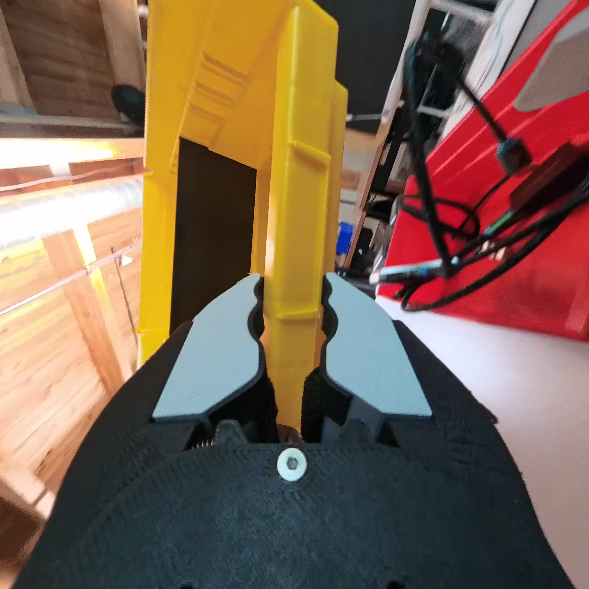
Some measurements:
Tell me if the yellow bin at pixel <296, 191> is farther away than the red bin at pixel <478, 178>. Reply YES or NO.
NO

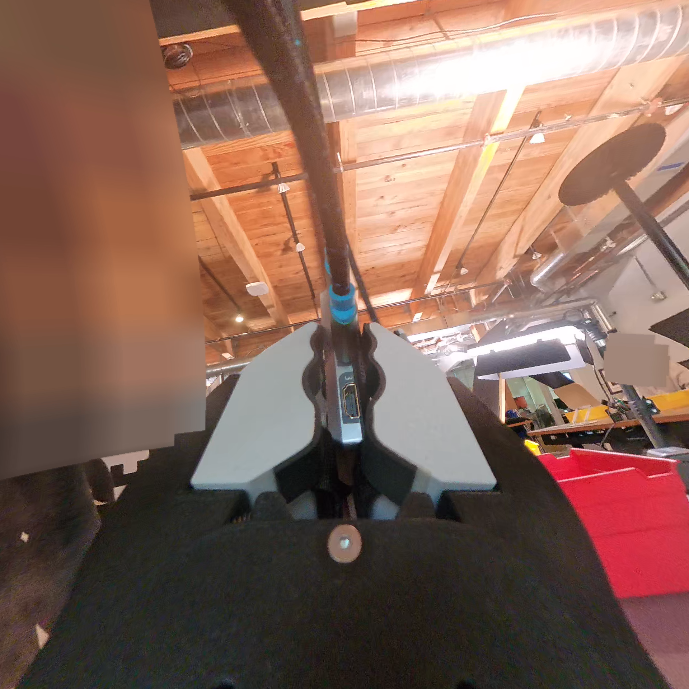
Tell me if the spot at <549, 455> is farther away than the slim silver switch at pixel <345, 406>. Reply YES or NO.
YES

